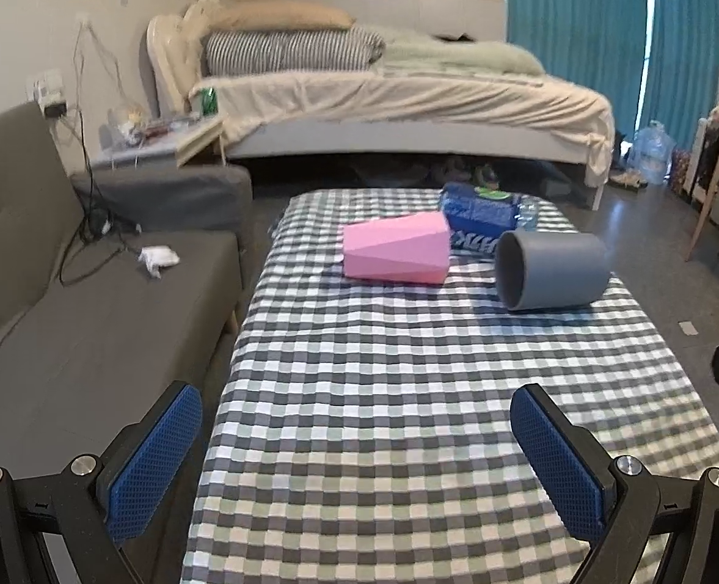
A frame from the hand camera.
Operator: Find a grey round cup and give the pixel.
Robot: (553, 271)
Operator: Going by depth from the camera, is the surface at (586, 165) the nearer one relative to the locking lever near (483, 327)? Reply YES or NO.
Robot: I don't see a locking lever.
Operator: Point to a pink faceted cup.
Robot: (397, 251)
Operator: I need to know: is the checkered table near (400, 441) nearer the camera than the surface at (584, 333) is? Reply YES or NO.
Robot: YES
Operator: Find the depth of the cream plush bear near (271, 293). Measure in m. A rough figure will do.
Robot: This image doesn't seem to have a cream plush bear in it.
